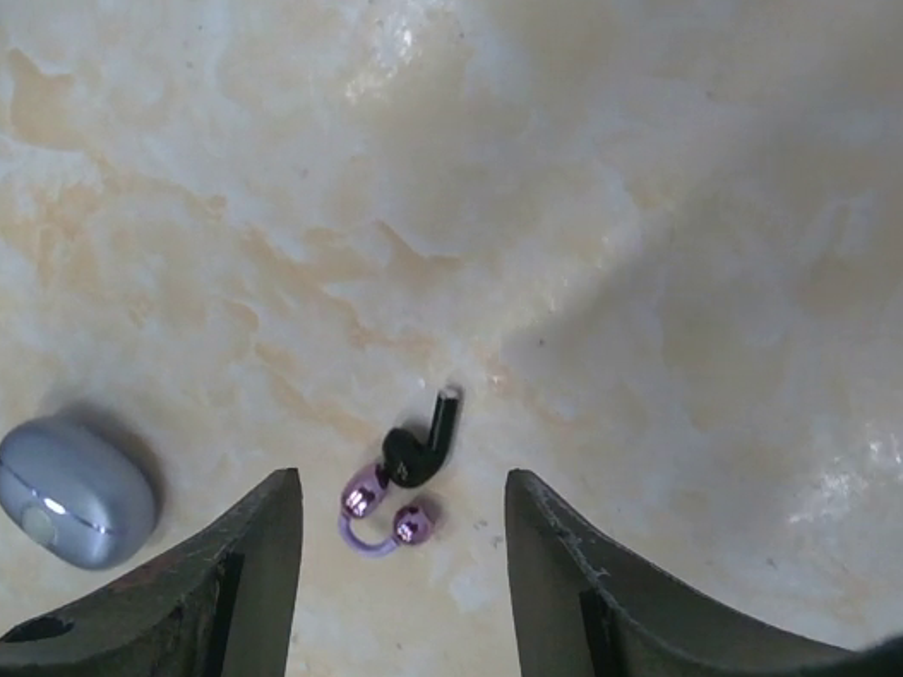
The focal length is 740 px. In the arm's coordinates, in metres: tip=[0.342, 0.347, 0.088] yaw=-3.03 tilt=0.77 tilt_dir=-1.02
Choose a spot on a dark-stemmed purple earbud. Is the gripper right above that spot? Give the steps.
Dark-stemmed purple earbud: pixel (408, 458)
Going straight down, the gripper lands at: (497, 412)
Error right in the image: about -0.024 m
Error up in the image: about -0.014 m
Image right, in the arm's axes = (cos(yaw), sin(yaw)) = (cos(-3.03), sin(-3.03)) = (-0.994, -0.111)
Image up, in the arm's axes = (-sin(yaw), cos(yaw)) = (0.111, -0.994)
Move = error right * image right + error up * image up = -0.024 * (-0.994, -0.111) + (-0.014) * (0.111, -0.994) = (0.022, 0.017) m
Target = tip + move = (0.342, 0.347) + (0.022, 0.017) = (0.364, 0.364) m
Distance to move = sqrt(0.022^2 + 0.017^2) = 0.028 m
Lined up (within 0.02 m)? 0.028 >= 0.02, so no
